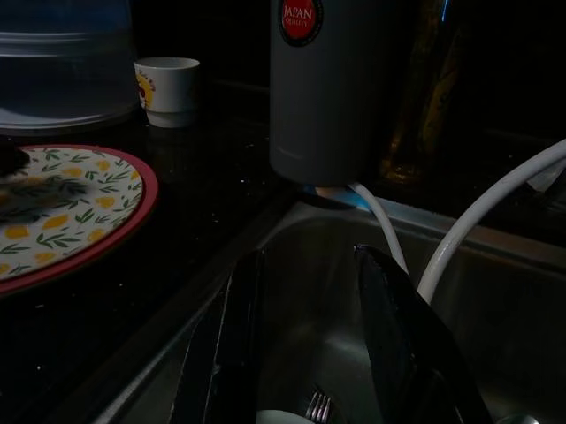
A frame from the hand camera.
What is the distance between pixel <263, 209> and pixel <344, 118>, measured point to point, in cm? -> Best guess: 11.6 cm.
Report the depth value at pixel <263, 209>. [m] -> I'd estimate 0.344 m.
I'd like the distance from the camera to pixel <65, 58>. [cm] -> Maybe 43.3 cm.
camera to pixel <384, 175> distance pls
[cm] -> 40.4 cm.
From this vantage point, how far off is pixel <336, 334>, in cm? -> 44.1 cm.
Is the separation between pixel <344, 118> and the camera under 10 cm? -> No
